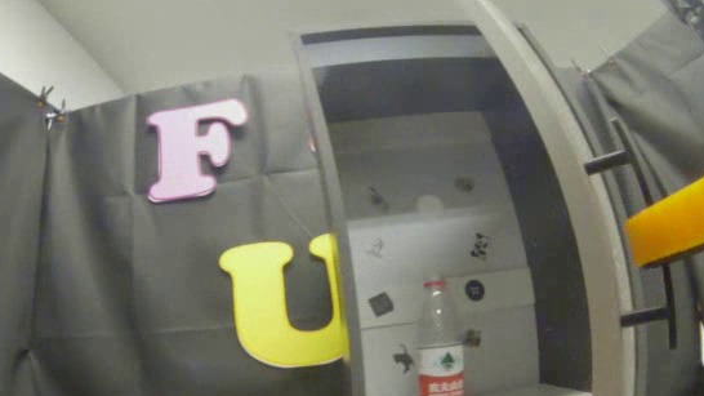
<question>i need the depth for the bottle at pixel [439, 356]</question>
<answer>It's about 502 mm away.</answer>
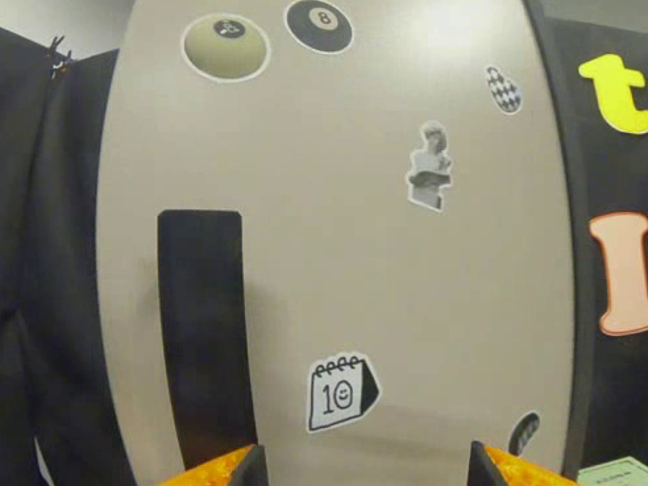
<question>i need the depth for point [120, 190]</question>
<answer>It's about 159 mm away.</answer>
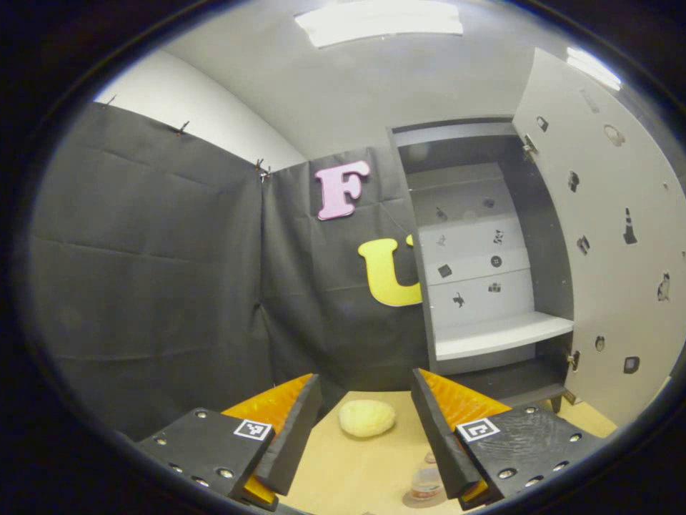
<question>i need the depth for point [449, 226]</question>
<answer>It's about 745 mm away.</answer>
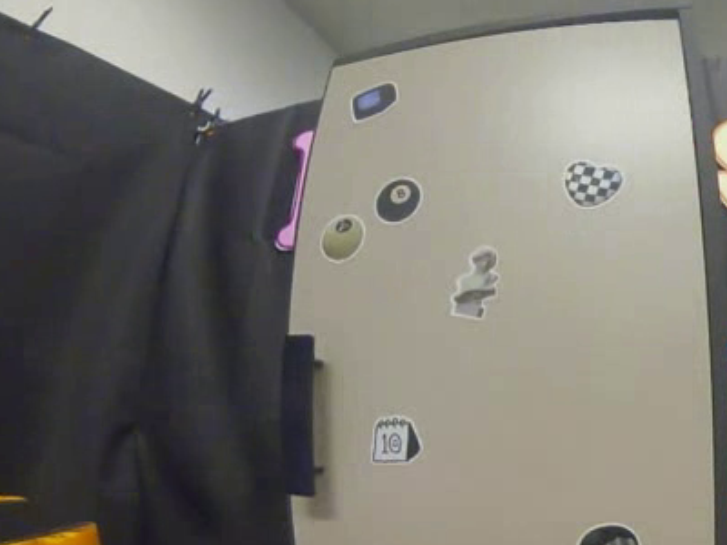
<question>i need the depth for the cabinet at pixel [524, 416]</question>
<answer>It's about 300 mm away.</answer>
